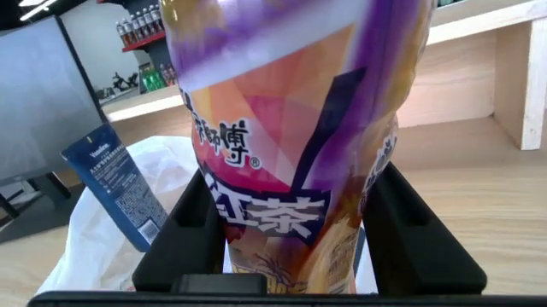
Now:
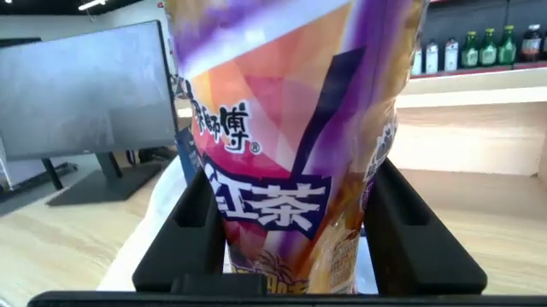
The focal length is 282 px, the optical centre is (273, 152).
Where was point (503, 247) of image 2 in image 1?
[461, 204]
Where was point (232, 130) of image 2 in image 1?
moved
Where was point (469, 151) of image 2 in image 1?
[421, 102]
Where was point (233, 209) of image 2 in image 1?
on the gripper
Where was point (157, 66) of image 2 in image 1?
[71, 70]
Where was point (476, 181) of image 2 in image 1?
[432, 133]
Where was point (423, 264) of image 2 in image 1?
on the gripper
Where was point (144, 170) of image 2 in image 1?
hidden
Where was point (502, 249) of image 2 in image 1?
[460, 207]
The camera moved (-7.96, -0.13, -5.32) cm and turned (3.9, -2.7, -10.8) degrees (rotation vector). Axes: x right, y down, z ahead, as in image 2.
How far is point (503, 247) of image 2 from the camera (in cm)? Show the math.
In image 1: (461, 204)
Lens distortion: small
Without the rotation = (461, 204) rotated by (-3.9, 2.7, 10.8) degrees = (469, 264)
Disparity in x = 469 - 503 = -34 px
Pixels from centre = 469 - 273 = 196 px
Depth = (focal length * move right - pixels from centre * move ahead) / disparity = (282 * (-7.96) - 196 * (-5.32)) / (-34) = (-2244.72 - (-1042.72)) / (-34) = -1202 / (-34) = 35.4 cm
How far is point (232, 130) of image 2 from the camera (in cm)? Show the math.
In image 1: it moved, so can't triangulate
Estimated depth: about 6.7 cm
